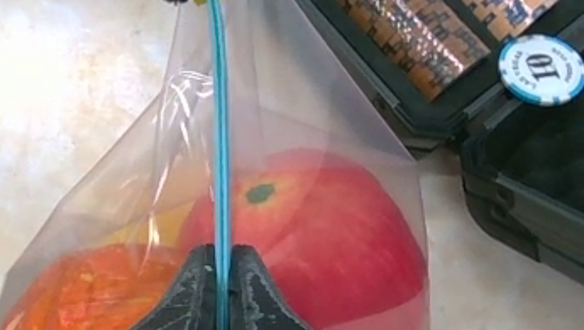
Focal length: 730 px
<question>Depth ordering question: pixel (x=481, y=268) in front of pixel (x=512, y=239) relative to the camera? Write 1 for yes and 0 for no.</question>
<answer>0</answer>
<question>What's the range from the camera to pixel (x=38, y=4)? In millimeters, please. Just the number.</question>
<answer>377</answer>
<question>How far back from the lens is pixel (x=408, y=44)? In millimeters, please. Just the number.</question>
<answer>339</answer>
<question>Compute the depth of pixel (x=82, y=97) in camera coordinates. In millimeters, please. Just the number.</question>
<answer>365</answer>
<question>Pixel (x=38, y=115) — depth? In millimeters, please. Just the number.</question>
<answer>357</answer>
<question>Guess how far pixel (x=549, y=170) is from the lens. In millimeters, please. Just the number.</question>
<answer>338</answer>
